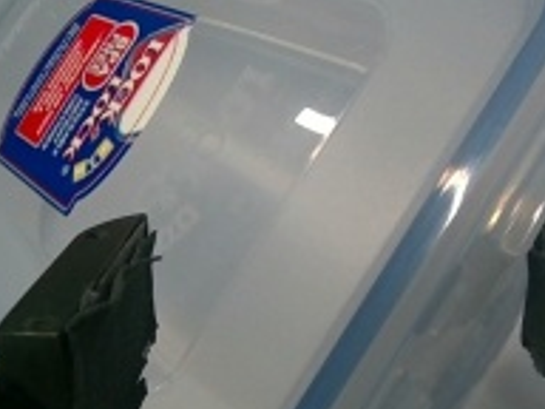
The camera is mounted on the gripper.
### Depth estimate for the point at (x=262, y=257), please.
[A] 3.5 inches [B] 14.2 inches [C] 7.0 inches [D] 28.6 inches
A

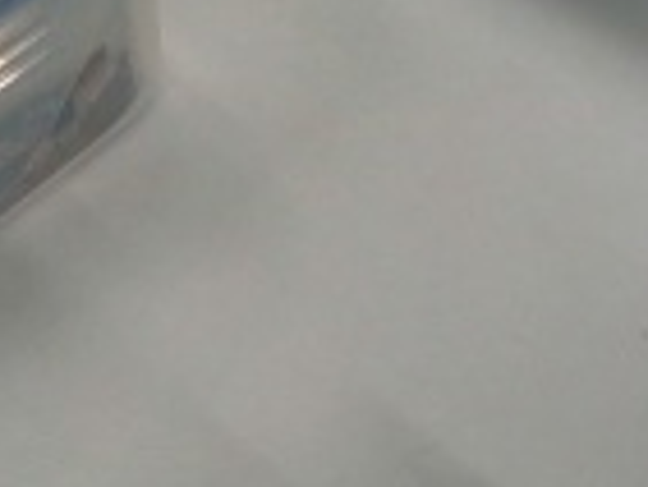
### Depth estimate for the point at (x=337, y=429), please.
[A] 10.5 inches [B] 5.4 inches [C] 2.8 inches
B

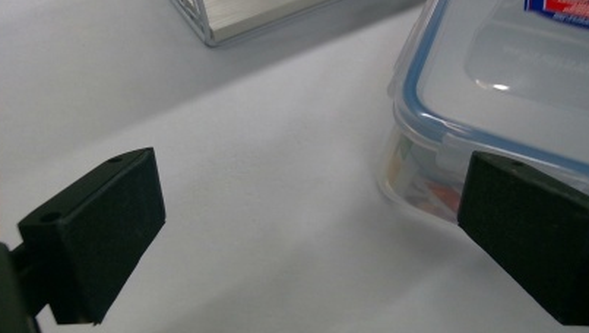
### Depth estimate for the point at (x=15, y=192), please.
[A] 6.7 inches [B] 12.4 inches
A

